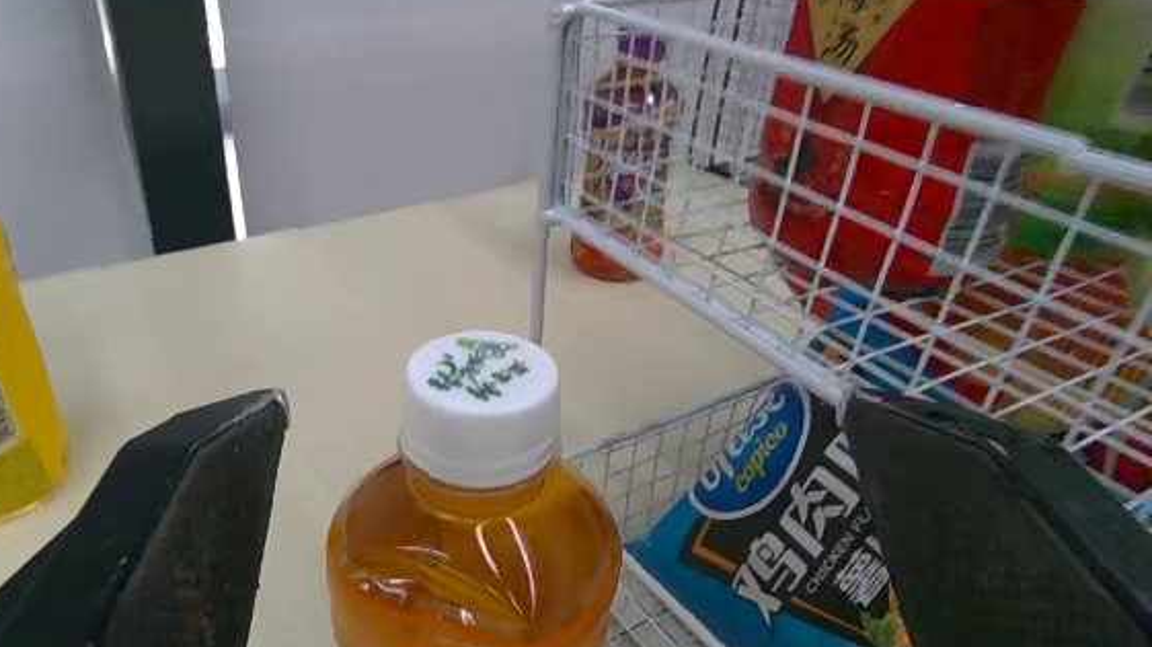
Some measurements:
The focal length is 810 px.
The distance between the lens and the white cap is 14.6 centimeters.
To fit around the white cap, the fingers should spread 2.9 centimeters.
